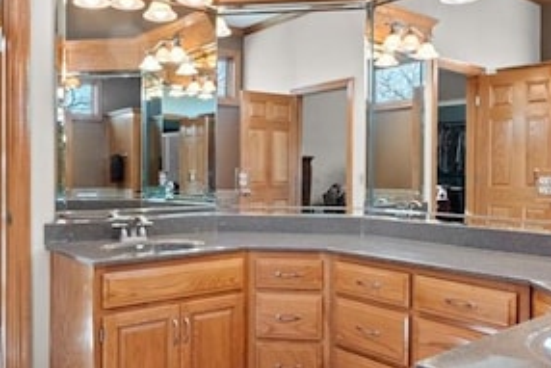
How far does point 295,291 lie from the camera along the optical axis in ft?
8.94

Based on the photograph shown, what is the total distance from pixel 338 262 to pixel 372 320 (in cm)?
31

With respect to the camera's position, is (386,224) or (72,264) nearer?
(72,264)

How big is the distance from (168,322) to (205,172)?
3.41ft

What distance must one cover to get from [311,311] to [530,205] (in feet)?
3.68

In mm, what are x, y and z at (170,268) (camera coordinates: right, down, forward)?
(-474, 376, 2433)

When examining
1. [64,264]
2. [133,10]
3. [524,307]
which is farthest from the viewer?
[133,10]

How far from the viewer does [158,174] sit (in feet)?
10.2

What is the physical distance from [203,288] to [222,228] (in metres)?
0.70

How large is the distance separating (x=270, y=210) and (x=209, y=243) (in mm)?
589

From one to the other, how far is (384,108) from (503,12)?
75cm

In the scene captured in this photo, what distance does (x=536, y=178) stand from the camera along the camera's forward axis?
263 centimetres

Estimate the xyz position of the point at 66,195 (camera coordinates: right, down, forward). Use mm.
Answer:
(-1059, 59, 2713)

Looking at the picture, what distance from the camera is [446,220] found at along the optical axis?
114 inches

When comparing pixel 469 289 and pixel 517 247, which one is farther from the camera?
pixel 517 247

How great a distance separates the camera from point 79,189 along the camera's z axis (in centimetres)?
277

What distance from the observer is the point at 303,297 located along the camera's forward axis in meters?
2.72

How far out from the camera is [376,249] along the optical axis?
2.67m

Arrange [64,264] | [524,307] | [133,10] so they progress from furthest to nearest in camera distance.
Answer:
1. [133,10]
2. [64,264]
3. [524,307]

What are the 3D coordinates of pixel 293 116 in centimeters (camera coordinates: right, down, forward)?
(9, -39, 323)

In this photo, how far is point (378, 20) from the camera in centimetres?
317

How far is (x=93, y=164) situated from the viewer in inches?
112
